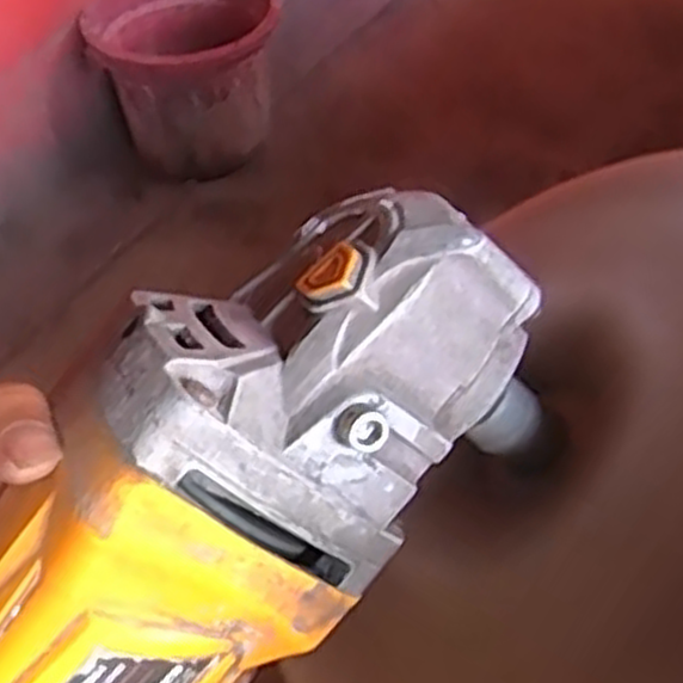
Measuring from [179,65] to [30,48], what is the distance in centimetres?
20.6

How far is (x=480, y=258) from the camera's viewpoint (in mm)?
230

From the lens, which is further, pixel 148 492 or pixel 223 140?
pixel 223 140

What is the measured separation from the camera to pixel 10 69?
1.194 metres

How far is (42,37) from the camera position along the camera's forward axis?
48.23 inches

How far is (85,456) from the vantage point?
0.707 feet

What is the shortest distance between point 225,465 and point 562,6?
5.370 ft

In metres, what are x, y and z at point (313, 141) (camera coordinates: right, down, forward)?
(-0.049, -0.346, 1.588)

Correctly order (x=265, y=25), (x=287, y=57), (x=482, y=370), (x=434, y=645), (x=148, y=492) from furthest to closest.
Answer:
(x=287, y=57) > (x=265, y=25) > (x=434, y=645) > (x=482, y=370) > (x=148, y=492)

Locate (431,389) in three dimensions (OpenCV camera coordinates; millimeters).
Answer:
(23, 12, 233)

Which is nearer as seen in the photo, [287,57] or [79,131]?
[79,131]

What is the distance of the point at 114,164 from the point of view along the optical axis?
1306 millimetres

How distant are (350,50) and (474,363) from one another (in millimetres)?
1467

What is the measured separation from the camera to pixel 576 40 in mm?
1572

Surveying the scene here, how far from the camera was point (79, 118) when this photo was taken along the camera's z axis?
4.269ft

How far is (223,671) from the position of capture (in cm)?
24.0

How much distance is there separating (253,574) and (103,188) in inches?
45.57

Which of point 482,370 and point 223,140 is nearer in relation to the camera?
point 482,370

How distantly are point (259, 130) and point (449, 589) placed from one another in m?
1.108

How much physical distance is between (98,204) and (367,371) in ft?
3.739

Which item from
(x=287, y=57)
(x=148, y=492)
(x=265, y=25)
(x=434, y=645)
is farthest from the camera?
(x=287, y=57)

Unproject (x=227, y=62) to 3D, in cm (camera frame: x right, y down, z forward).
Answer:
(-14.9, -36.4, 119.4)

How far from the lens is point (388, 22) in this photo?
64.54 inches
